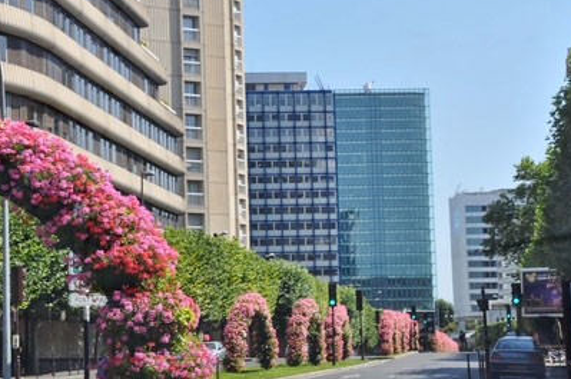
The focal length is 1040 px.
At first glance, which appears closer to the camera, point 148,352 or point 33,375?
point 148,352

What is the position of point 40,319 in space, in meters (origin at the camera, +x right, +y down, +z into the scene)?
(-11.54, 6.14, 48.94)

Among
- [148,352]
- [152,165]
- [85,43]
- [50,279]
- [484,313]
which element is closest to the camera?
[148,352]

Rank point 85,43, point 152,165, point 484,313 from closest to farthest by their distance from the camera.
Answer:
point 484,313
point 85,43
point 152,165

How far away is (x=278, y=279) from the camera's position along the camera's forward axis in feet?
236

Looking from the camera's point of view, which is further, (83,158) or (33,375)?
(33,375)

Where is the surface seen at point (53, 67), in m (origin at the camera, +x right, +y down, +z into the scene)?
(-11.30, -5.93, 50.62)

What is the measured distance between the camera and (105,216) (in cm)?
1310

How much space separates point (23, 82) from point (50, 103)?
9.41 ft

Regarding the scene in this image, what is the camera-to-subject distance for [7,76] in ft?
152

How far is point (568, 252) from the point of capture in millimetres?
34525

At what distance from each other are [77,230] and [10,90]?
3576 cm

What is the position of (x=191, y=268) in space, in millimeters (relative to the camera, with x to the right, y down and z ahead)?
(-4967, 4137, 54704)

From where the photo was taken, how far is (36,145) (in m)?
13.1

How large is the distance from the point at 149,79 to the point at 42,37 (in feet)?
65.8

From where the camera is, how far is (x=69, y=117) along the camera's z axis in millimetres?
52433

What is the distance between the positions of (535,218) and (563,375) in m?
29.7

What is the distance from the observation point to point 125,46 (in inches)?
2438

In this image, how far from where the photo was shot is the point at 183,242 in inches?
2179

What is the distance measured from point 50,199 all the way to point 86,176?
0.55 m

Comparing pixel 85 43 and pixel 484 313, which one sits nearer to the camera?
pixel 484 313

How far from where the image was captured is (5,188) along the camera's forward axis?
1306 centimetres

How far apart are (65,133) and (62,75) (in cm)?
299
